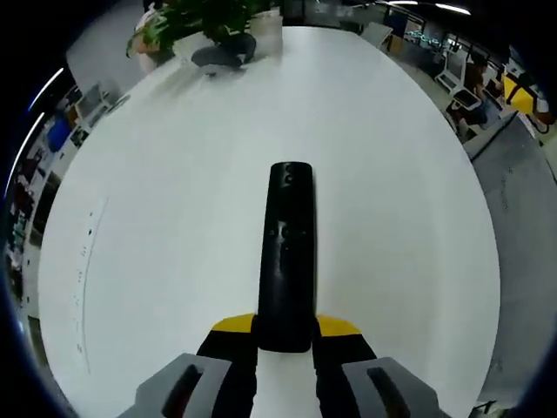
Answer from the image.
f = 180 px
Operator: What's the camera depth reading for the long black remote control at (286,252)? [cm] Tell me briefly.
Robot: 12.3 centimetres from the camera.
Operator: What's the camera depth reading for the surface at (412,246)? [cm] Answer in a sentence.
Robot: I'd estimate 14.3 centimetres.
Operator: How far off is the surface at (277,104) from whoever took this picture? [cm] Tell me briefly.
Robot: 22.2 centimetres.
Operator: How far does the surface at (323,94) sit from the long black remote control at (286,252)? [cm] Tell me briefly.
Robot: Best guess: 25.2 centimetres.
